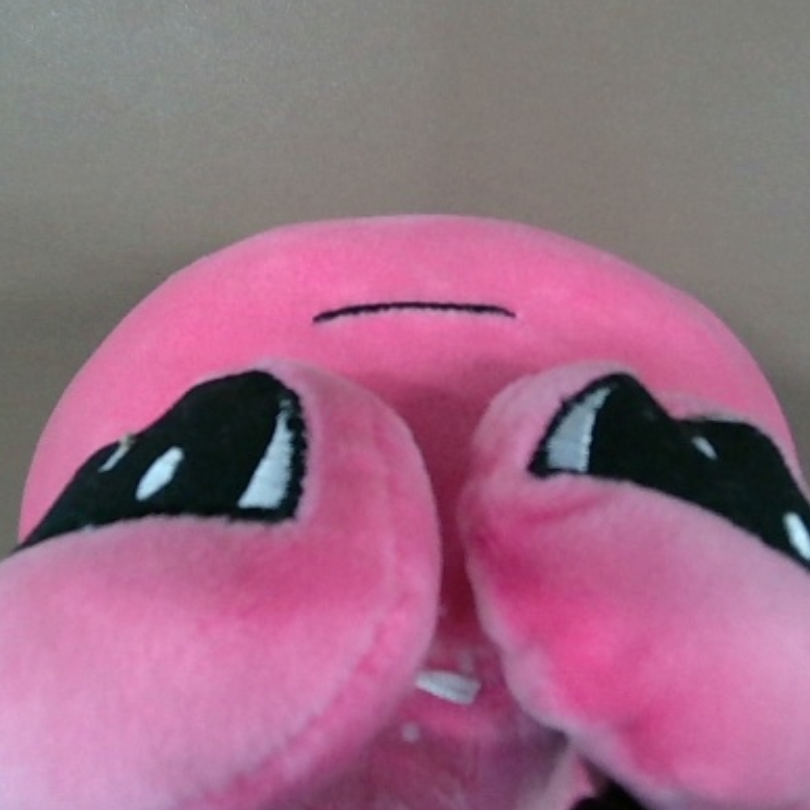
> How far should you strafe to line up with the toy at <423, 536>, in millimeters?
9 millimetres right to line up with the toy at <423, 536>.
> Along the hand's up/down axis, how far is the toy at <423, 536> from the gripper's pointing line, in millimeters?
35 millimetres up in the tool frame.
